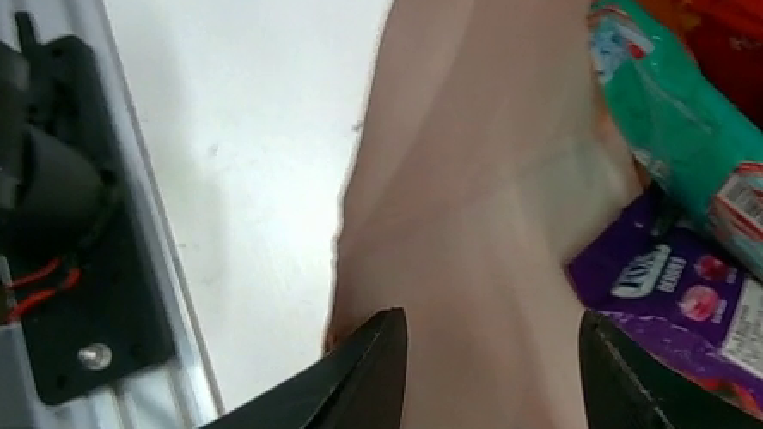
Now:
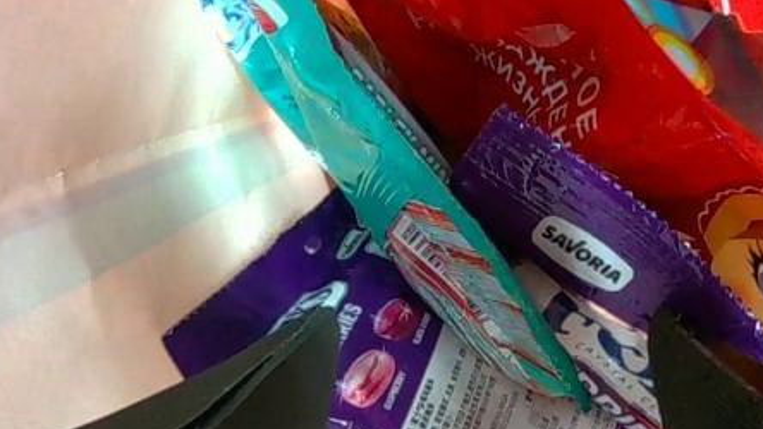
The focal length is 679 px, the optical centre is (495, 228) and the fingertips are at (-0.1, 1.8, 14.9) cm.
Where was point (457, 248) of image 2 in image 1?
out of view
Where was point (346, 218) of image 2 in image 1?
[657, 207]
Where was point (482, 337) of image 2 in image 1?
out of view
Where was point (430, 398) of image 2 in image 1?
[747, 318]
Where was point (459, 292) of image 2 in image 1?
out of view
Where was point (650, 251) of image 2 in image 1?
out of view
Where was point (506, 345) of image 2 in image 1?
out of view
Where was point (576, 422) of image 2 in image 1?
out of view
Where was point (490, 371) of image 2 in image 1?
out of view
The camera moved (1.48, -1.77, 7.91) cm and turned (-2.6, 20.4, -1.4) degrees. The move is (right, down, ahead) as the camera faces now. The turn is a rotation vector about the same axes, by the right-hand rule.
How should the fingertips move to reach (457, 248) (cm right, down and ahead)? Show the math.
Match in image 1: out of view, so can't triangulate
Estimated depth ≈ 15.1 cm
Right of the camera = (x − centre x) × depth / focal length = (457 − 495) × 15.1 / 679 = -0.8 cm
Down from the camera = (y − centre y) × depth / focal length = (248 − 228) × 15.1 / 679 = 0.4 cm
From the fingertips = (right, down, depth) − fingertips = (-0.8, 0.4, 15.1) − (-0.1, 1.8, 14.9) = (-0.7, -1.4, 0.2) cm
If I closed now, would that point be between the fingertips? maybe
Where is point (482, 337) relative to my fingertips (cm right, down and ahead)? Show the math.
Match in image 1: out of view, so can't triangulate
Estimated depth ≈ 17.4 cm
Right of the camera = (x − centre x) × depth / focal length = (482 − 495) × 17.4 / 679 = -0.3 cm
Down from the camera = (y − centre y) × depth / focal length = (337 − 228) × 17.4 / 679 = 2.8 cm
From the fingertips = (right, down, depth) − fingertips = (-0.3, 2.8, 17.4) − (-0.1, 1.8, 14.9) = (-0.2, 1.0, 2.5) cm
If I closed now, would that point be between the fingertips? no
